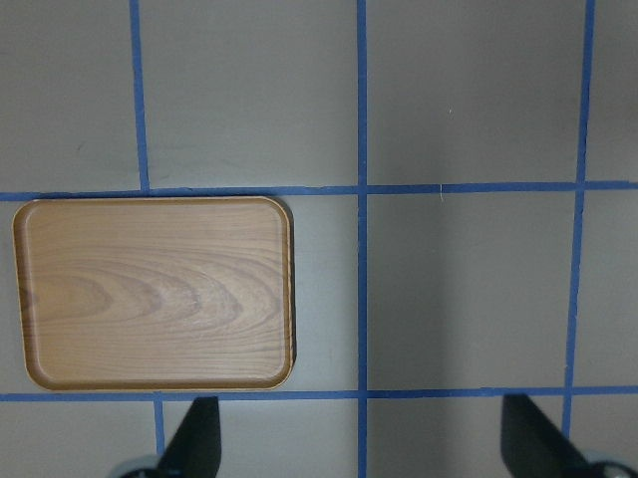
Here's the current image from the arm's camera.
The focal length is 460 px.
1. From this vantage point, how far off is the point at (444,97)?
50.0 centimeters
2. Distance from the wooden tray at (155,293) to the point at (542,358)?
45.4 centimeters
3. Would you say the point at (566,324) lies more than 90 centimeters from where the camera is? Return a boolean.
False
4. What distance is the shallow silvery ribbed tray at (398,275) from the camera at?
I don't see any shallow silvery ribbed tray in this image.
